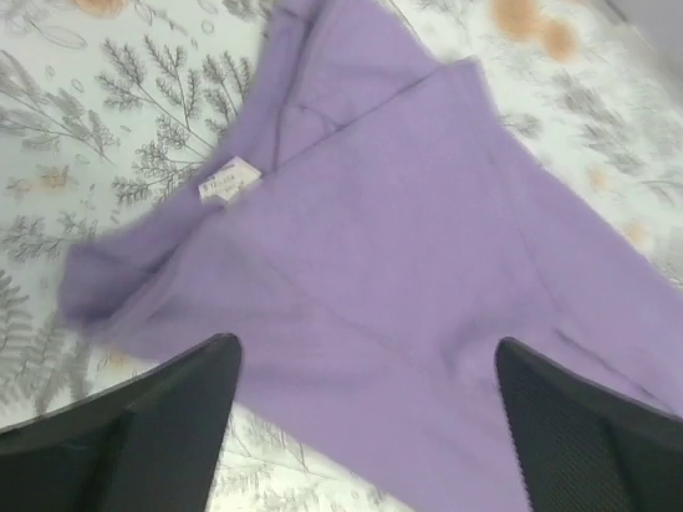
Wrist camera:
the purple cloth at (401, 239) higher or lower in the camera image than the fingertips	higher
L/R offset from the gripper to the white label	7.3 cm left
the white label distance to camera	27.5 cm
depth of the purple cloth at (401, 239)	31.5 cm
